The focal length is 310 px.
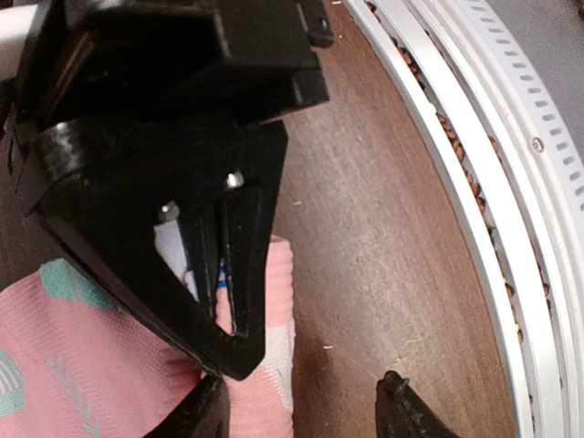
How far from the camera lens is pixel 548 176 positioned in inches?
5.88

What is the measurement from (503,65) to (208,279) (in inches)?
8.87

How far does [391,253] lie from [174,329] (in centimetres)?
10.1

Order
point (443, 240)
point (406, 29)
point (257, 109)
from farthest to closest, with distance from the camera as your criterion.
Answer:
point (406, 29) > point (443, 240) > point (257, 109)

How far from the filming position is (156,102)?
0.04 m

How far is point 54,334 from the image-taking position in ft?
0.32

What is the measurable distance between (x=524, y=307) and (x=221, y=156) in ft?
0.56

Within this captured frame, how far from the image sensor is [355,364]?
0.416 ft

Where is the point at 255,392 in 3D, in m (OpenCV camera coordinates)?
(-0.016, 0.060, 0.100)

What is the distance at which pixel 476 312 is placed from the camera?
13.6 cm

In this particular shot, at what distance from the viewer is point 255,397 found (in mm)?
100

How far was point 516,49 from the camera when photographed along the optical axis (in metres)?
0.17

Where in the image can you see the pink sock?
(82, 365)

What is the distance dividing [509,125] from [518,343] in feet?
0.43

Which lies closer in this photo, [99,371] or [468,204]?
[99,371]

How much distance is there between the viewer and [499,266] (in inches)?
5.54

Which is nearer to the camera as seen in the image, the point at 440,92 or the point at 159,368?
the point at 159,368

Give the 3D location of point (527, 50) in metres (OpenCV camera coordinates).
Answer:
(0.180, -0.140, 0.169)

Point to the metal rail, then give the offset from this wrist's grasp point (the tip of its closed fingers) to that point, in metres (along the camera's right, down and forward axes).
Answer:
(494, 189), offset (0.107, -0.074, 0.054)
